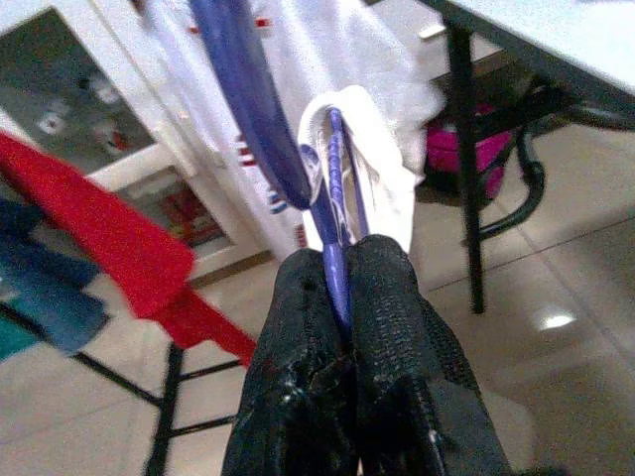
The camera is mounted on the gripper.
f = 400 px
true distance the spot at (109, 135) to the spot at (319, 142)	41.5 inches
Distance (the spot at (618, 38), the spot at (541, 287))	33.8 inches
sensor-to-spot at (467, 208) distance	29.4 inches
